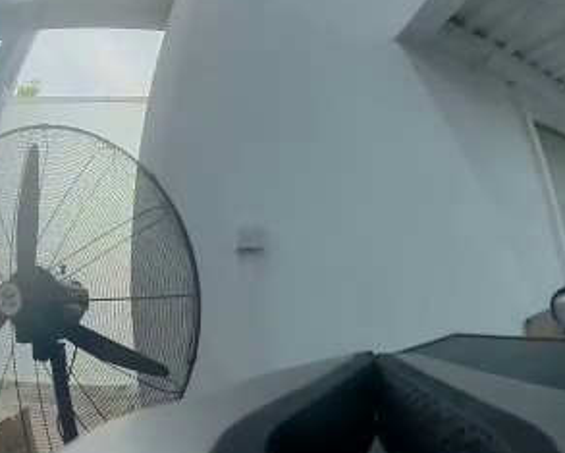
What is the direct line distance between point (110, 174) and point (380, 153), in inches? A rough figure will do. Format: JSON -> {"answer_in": 42}
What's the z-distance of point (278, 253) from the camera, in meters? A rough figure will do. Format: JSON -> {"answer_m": 1.07}
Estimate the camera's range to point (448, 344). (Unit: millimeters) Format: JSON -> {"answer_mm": 709}
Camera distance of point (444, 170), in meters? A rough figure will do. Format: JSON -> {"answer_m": 1.35}
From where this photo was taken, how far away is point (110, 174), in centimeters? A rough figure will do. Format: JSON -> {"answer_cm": 72}
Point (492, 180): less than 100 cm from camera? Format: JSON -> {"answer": false}
